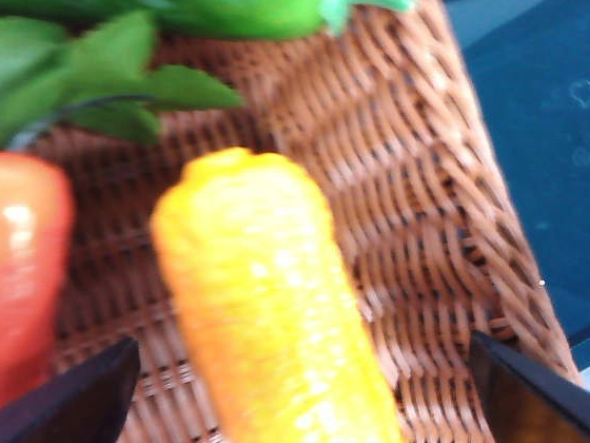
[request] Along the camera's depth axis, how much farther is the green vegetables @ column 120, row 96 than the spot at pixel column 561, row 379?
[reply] The green vegetables @ column 120, row 96 are farther by 3.8cm.
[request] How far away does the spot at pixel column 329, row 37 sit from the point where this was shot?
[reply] About 14.5cm from the camera.
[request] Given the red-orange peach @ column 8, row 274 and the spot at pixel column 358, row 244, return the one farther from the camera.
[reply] That's the spot at pixel column 358, row 244.
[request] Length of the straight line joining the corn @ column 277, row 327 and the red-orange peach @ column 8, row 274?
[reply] About 6.3cm.
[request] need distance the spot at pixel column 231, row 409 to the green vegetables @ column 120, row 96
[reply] It's about 8.7cm.
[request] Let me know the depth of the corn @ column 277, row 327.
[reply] Estimated at 11.3cm.
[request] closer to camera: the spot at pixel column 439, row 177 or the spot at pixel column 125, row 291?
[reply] The spot at pixel column 439, row 177.
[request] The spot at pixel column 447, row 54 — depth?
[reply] 12.5cm from the camera.
